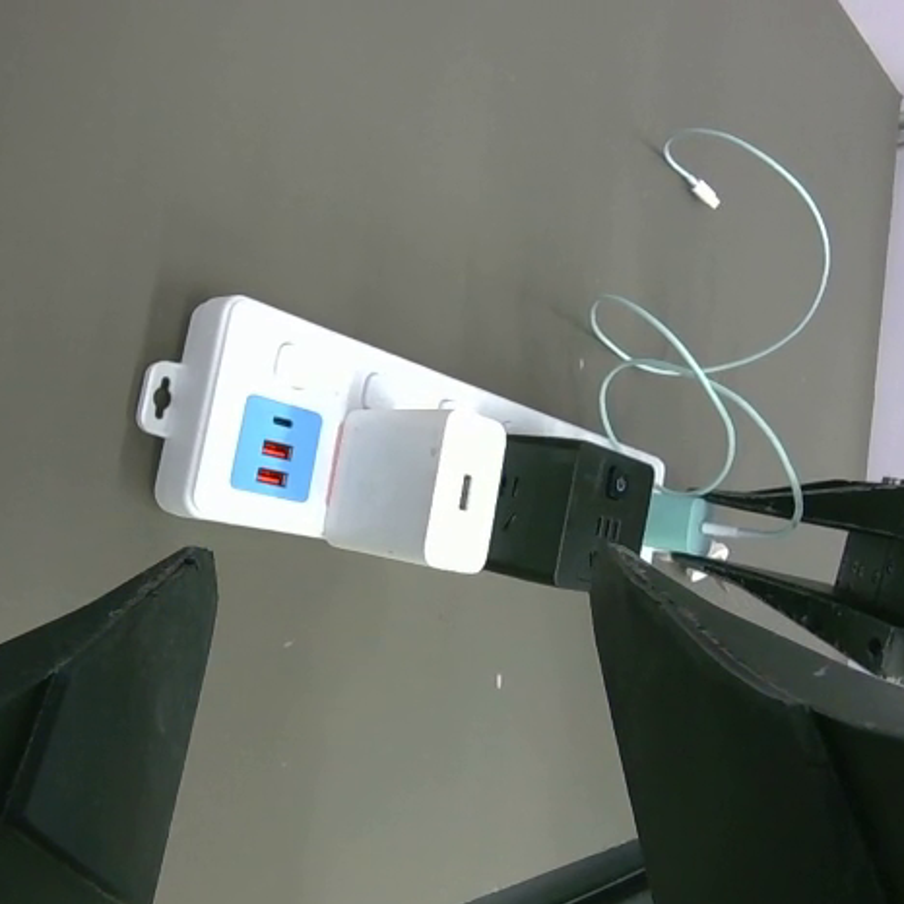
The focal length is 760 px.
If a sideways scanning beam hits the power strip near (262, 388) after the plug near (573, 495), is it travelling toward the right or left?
Left.
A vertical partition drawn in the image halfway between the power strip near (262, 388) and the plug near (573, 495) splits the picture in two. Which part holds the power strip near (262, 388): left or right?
Left.
